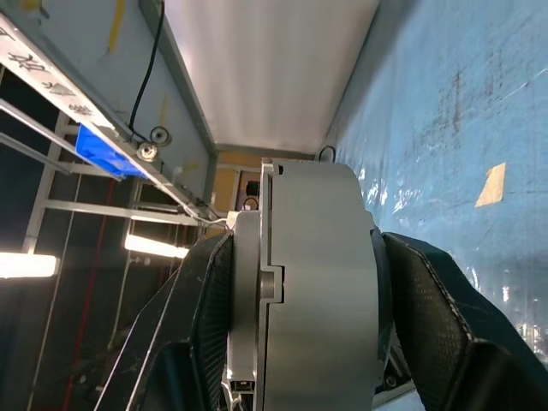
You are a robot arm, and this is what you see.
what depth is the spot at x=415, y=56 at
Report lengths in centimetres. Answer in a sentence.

The z-distance from the camera to the spot at x=415, y=56 is 39.5 centimeters.

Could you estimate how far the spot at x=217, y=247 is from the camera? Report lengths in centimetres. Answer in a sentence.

In this image, the depth of the spot at x=217, y=247 is roughly 8.6 centimeters.

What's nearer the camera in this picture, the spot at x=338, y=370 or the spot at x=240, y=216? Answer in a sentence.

Comparing the spot at x=338, y=370 and the spot at x=240, y=216, the smaller distance from the camera belongs to the spot at x=338, y=370.

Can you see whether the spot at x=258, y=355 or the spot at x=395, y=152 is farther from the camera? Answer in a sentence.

Of the spot at x=258, y=355 and the spot at x=395, y=152, the more distant from the viewpoint is the spot at x=395, y=152.

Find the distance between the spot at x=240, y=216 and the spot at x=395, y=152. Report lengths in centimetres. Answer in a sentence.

Taking depth into account, the spot at x=240, y=216 and the spot at x=395, y=152 are 36.9 centimeters apart.

